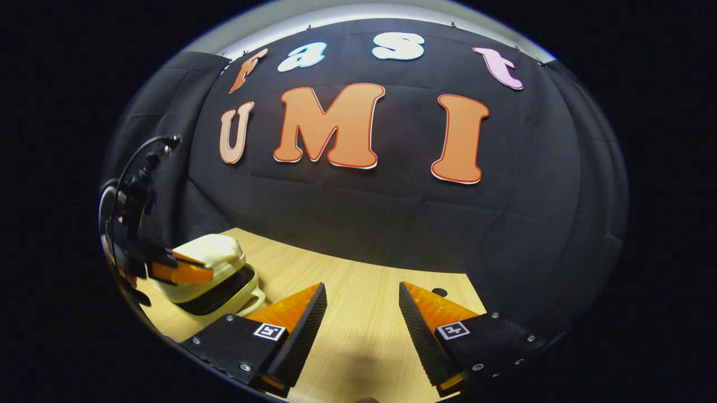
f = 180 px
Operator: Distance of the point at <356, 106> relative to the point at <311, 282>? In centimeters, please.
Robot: 60.0 centimeters
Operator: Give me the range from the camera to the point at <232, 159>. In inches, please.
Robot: 23.7 inches
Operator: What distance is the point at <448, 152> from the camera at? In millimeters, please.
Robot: 429 millimeters
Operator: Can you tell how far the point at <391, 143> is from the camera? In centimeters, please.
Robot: 45.7 centimeters
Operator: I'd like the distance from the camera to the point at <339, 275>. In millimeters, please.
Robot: 531 millimeters
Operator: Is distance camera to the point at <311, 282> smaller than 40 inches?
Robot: yes
